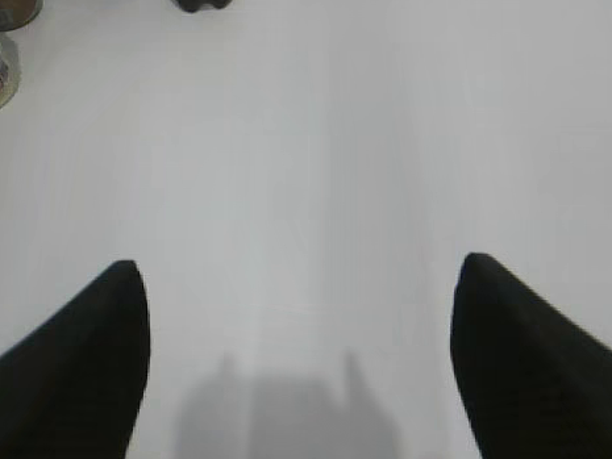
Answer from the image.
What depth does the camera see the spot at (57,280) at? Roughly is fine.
about 39 cm
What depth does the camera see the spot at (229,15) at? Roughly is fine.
about 53 cm
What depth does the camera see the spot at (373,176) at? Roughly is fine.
about 43 cm
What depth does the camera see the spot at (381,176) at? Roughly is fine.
about 42 cm
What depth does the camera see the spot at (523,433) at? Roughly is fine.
about 9 cm
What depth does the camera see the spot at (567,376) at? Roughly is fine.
about 8 cm
